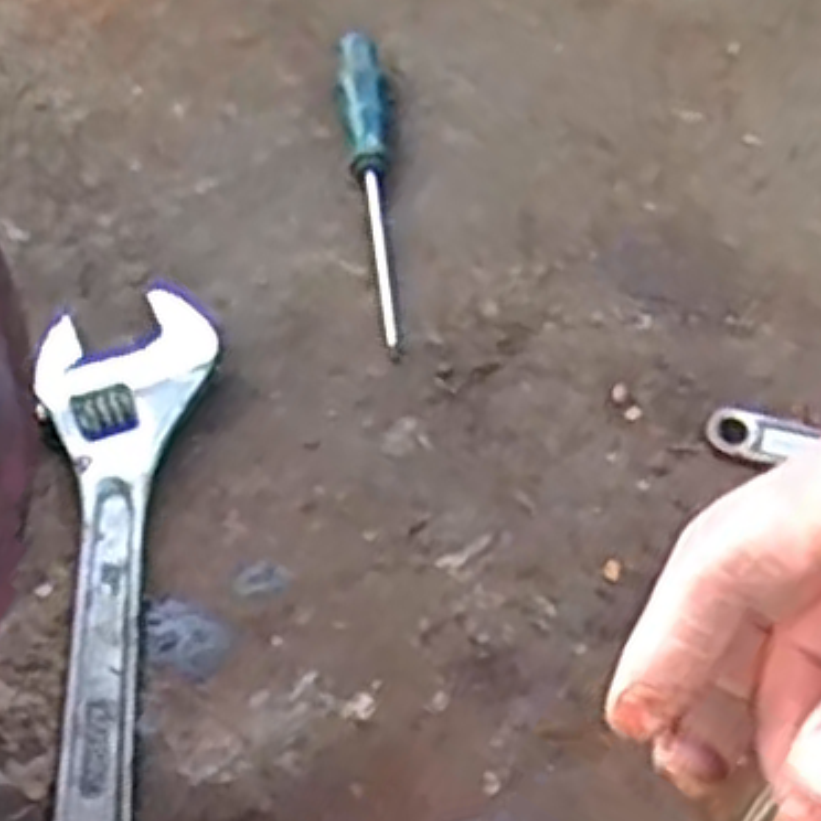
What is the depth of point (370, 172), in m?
0.84
